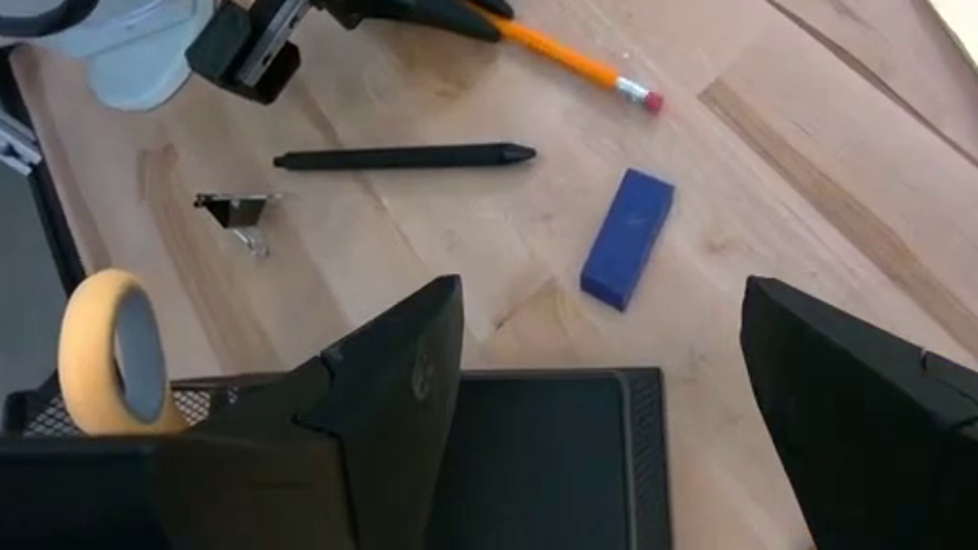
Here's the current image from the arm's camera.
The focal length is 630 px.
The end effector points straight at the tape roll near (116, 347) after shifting 11.3 cm to the left and 2.7 cm down.
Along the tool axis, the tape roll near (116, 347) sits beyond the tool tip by 2.8 cm.
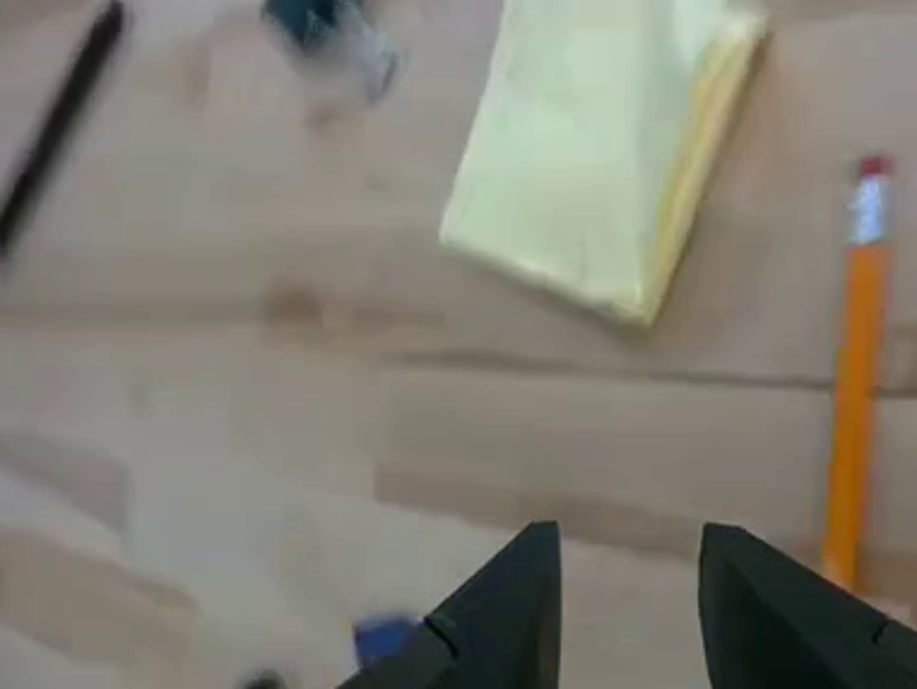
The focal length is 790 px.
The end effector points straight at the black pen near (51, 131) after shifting 24.2 cm to the left and 5.8 cm up.
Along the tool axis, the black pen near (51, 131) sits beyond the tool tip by 27.6 cm.
